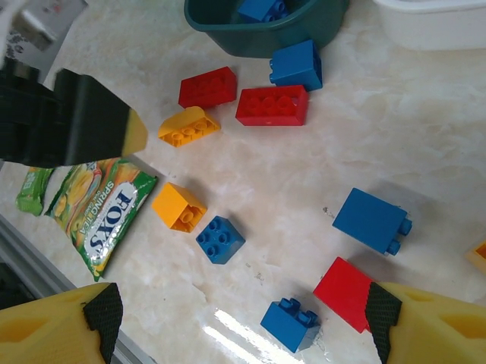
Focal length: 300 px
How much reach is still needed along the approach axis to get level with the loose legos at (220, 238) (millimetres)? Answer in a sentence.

The fingertips would come level with the loose legos at (220, 238) after a forward move of 151 mm.

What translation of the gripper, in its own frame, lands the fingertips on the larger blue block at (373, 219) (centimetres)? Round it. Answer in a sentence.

The hand-frame displacement from the fingertips to the larger blue block at (373, 219) is 9 cm to the right, 4 cm down and 10 cm forward.

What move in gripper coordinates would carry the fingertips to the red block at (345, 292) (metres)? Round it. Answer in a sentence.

In the tool frame, the offset from the fingertips to the red block at (345, 292) is 0.07 m to the right, 0.08 m down and 0.08 m forward.

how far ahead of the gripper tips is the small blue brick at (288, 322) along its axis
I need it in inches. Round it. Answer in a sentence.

Ignoring sideways offset, the small blue brick at (288, 322) is ahead of the fingertips along the approach axis by 3 in.

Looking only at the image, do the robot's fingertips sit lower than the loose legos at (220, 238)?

Yes.

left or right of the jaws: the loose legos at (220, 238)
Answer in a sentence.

To grasp the loose legos at (220, 238), the jaws have to slide left.

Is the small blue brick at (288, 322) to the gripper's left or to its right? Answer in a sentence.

In the photo, the small blue brick at (288, 322) is found to the right of the gripper.

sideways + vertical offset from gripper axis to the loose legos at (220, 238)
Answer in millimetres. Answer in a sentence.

To center the loose legos at (220, 238) on the tool axis, the gripper moves 20 mm to the left and 86 mm down.

